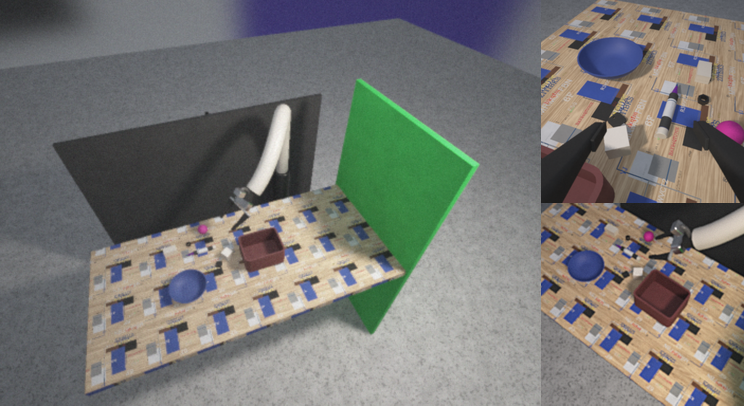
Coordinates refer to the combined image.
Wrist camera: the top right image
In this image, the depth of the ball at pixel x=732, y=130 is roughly 23.0 cm.
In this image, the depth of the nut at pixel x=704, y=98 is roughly 31.7 cm.
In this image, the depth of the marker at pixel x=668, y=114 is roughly 27.7 cm.
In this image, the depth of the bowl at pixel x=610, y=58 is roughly 39.6 cm.
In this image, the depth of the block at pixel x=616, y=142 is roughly 23.0 cm.
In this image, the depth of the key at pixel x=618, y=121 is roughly 28.7 cm.
